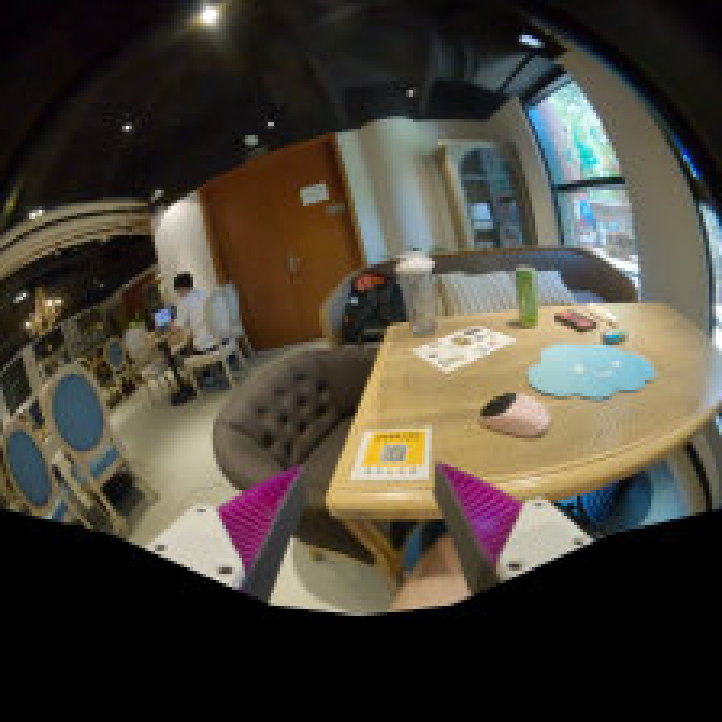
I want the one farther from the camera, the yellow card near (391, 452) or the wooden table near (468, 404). the wooden table
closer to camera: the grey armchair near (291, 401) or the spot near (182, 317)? the grey armchair
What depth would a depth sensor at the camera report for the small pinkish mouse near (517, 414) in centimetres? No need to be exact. 33 cm
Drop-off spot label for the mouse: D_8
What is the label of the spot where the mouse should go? D_8
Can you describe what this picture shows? A gripper with purple-lined fingers faces a table holding a pink and black mouse, a blue cloud-shaped mat, a green can and a few other items, in a café-like room with chairs, a sofa and a brown door.
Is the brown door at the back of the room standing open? No, it's closed.
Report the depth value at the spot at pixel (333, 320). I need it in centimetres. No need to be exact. 148 cm
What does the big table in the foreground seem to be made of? Wood
